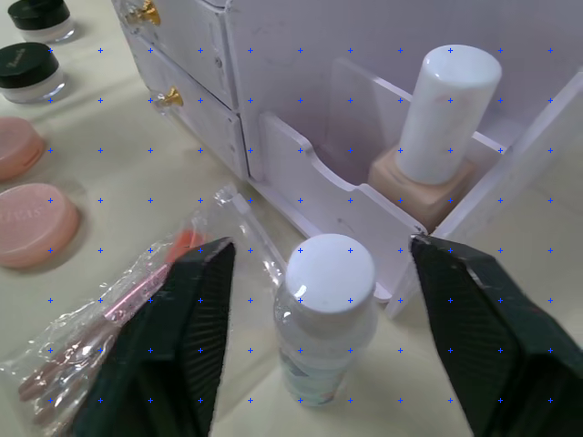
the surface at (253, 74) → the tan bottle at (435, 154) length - 91mm
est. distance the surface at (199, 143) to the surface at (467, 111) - 198mm
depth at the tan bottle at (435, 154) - 125mm
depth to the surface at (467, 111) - 110mm
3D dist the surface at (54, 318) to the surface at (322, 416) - 145mm
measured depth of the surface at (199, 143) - 264mm
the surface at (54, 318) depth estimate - 185mm
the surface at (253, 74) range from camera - 166mm
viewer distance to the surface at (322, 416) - 156mm
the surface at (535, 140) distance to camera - 127mm
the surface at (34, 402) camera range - 162mm
